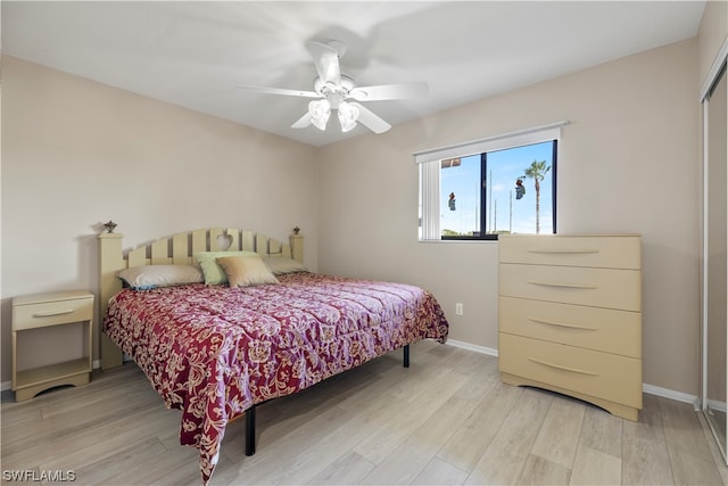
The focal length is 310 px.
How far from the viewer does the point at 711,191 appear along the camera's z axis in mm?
1818

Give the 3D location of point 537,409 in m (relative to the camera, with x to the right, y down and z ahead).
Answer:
(1.08, 1.03, 1.96)

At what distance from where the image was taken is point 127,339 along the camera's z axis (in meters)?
2.00

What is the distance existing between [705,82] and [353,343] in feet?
8.45

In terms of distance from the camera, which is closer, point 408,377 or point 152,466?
point 152,466

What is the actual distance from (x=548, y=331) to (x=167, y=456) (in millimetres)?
2314

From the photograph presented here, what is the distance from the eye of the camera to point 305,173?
423 cm

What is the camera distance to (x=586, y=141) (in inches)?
93.7

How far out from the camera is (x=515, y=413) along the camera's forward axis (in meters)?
1.90

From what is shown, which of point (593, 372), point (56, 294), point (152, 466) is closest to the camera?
point (152, 466)

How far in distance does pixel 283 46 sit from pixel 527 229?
242 cm

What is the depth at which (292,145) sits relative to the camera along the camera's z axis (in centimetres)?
405

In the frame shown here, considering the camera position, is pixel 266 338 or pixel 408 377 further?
pixel 408 377

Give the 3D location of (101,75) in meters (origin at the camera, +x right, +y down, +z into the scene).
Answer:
(-2.07, -1.32, 2.47)

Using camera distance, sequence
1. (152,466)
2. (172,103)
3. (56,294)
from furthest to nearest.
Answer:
(172,103), (56,294), (152,466)

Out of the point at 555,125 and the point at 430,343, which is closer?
the point at 555,125

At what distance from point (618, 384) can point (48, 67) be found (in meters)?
4.45

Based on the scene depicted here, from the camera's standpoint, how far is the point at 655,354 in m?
2.13

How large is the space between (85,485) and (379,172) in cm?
328

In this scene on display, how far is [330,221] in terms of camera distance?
425 centimetres

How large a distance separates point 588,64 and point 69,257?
4214 mm

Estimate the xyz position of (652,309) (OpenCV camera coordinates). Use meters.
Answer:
(1.96, 0.45, 2.13)

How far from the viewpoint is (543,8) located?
177 centimetres
